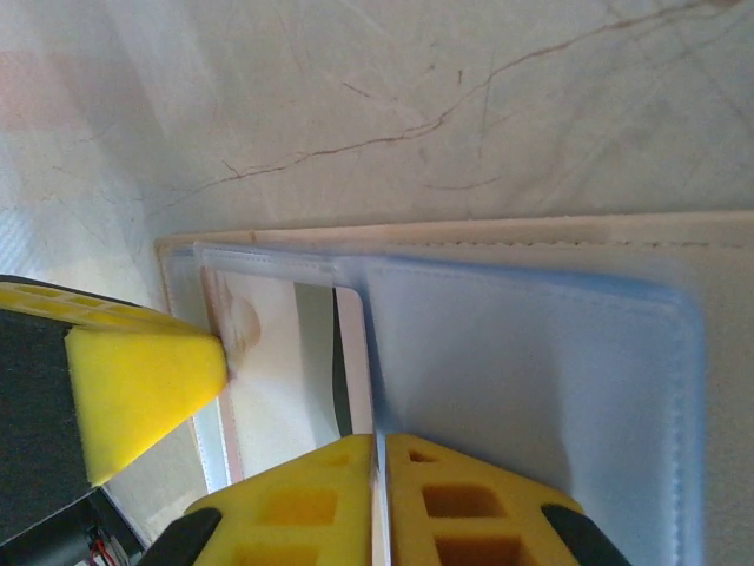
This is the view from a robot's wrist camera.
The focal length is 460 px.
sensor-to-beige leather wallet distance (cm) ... 5.3
